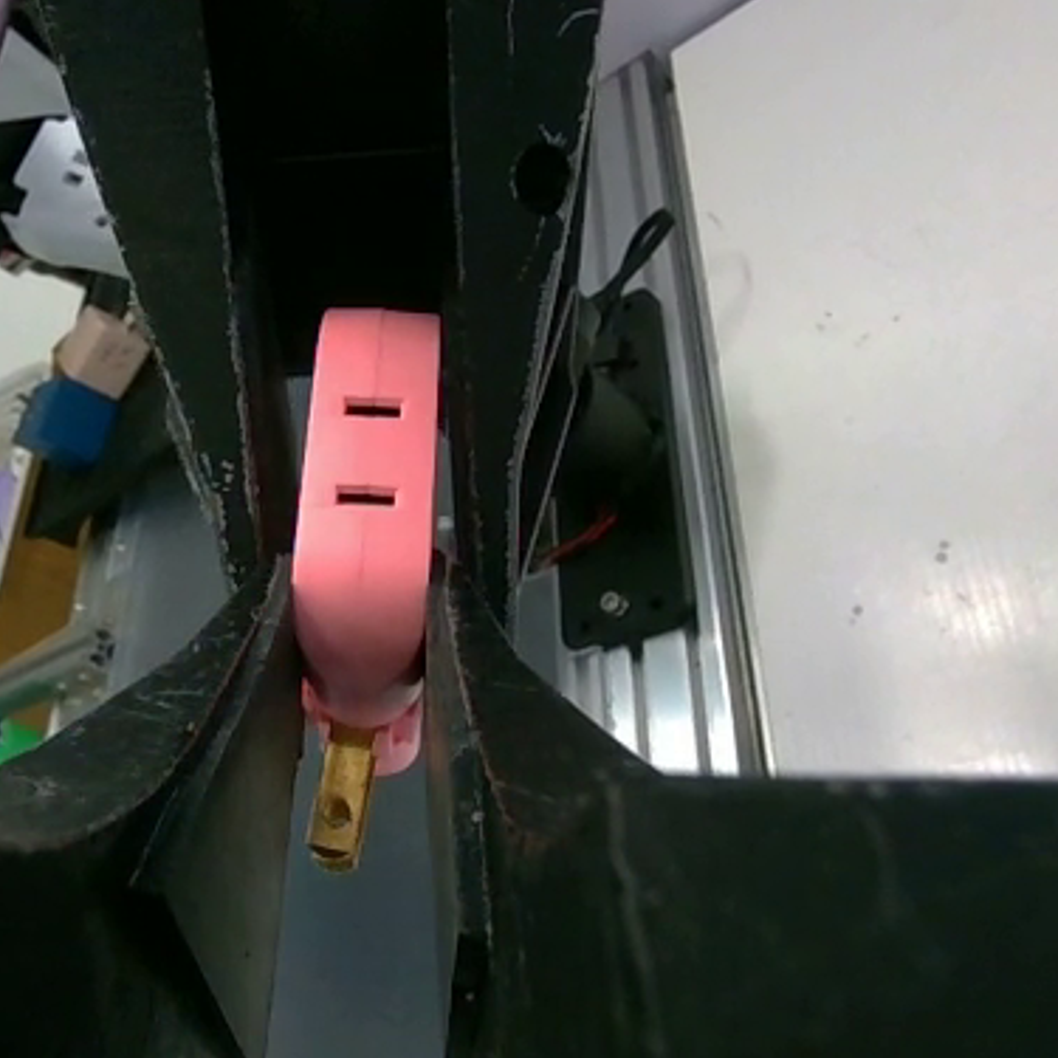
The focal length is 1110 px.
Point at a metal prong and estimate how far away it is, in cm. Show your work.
Location: (339, 813)
Edge pixels: (329, 871), (356, 732)
Span in pixels = sqrt((356 - 329)^2 + (871 - 732)^2) = 142 px
True span ≈ 1.7 cm
Depth = focal length * true span / span in pixels = 1110 * 1.7 / 142 = 13.3 cm
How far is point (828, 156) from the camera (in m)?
0.578
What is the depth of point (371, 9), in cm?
14.0
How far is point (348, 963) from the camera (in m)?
0.562
